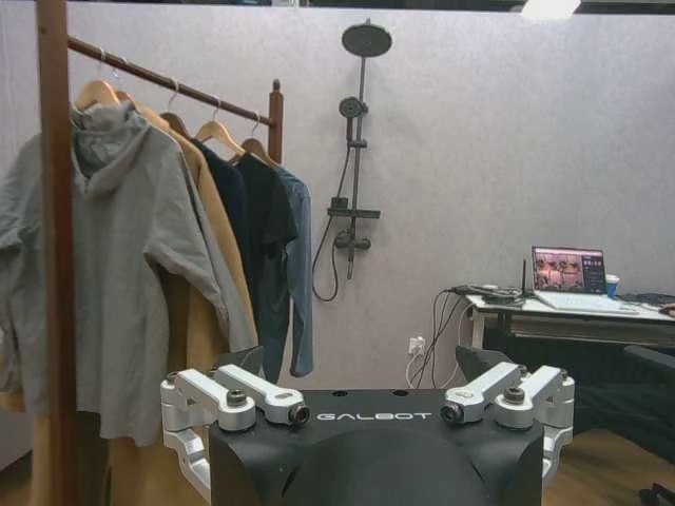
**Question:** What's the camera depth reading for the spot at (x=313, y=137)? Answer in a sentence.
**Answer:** I'd say 2.28 metres.

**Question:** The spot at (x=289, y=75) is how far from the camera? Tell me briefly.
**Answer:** Estimated at 2.26 metres.

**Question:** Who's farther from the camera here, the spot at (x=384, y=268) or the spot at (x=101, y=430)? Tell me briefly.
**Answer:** The spot at (x=384, y=268), I'd say.

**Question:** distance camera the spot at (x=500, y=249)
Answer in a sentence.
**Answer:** It's about 2.26 metres away.

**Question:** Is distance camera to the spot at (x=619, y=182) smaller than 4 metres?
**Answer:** Yes

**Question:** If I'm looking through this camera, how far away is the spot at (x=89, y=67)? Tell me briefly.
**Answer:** 2.33 metres.

